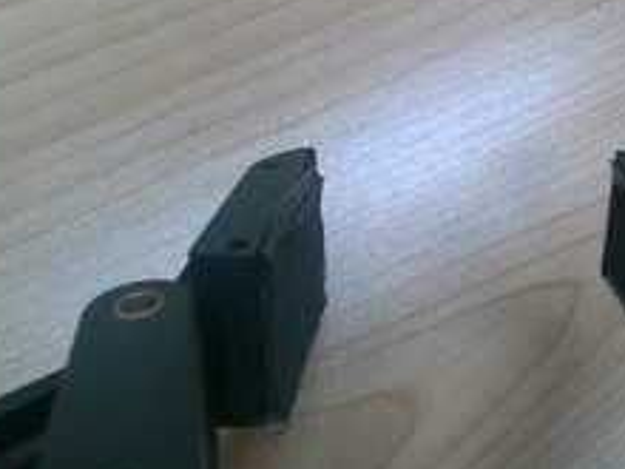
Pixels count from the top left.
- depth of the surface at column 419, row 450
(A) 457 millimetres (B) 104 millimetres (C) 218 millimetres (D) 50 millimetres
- (B) 104 millimetres
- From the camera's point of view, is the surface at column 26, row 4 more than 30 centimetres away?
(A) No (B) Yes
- (A) No
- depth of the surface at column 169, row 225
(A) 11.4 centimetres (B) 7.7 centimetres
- (A) 11.4 centimetres
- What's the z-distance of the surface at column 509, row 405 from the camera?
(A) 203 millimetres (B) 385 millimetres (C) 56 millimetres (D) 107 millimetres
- (D) 107 millimetres
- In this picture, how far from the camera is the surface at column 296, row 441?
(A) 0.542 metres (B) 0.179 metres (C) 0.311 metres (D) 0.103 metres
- (D) 0.103 metres
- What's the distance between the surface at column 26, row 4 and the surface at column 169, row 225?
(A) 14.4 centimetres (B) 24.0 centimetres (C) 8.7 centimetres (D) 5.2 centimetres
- (D) 5.2 centimetres
